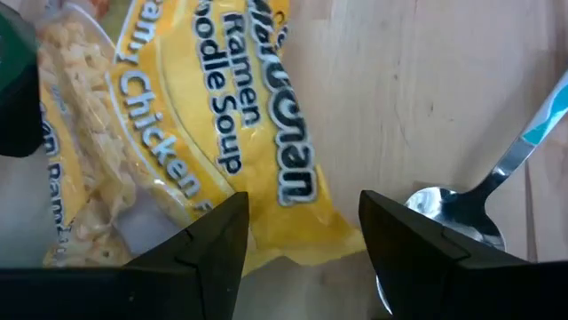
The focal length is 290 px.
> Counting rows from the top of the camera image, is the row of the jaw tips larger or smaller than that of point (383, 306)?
Smaller.
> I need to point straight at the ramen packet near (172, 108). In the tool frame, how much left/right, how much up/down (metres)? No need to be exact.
Left: 0.05 meters / up: 0.04 meters.
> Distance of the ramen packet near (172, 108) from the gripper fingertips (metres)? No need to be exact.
0.06 meters.
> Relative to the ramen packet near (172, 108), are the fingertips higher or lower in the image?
Lower.
